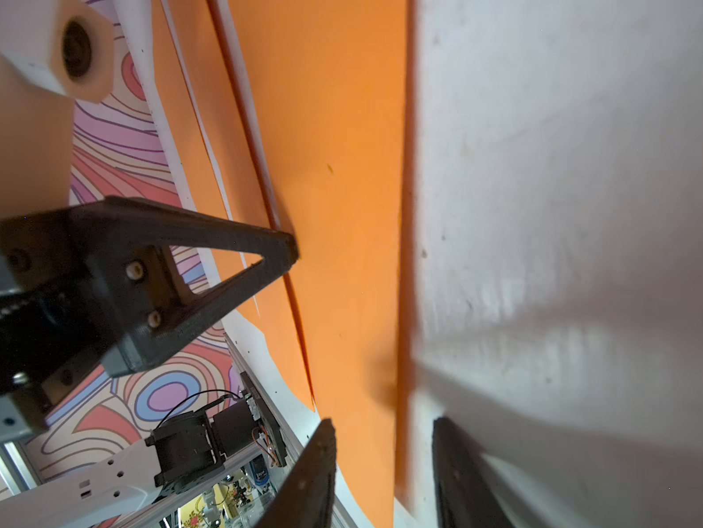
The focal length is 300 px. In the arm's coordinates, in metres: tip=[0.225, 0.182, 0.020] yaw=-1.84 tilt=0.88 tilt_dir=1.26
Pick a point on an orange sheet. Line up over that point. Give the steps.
Orange sheet: at (325, 52)
Where the gripper would land: (422, 411)
Offset right in the image ≈ -0.035 m
Offset up in the image ≈ 0.101 m
Image right, in the arm's axes = (cos(yaw), sin(yaw)) = (cos(-1.84), sin(-1.84)) = (-0.266, -0.964)
Image up, in the arm's axes = (-sin(yaw), cos(yaw)) = (0.964, -0.266)
Move = offset right × image right + offset up × image up = -0.035 × (-0.266, -0.964) + 0.101 × (0.964, -0.266) = (0.107, 0.007) m
New position = tip + move = (0.225, 0.182) + (0.107, 0.007) = (0.332, 0.189) m
Distance to move = √(0.107² + 0.007²) = 0.107 m
Lined up before the move (within 0.02 m)? 0.107 ≥ 0.02, so no
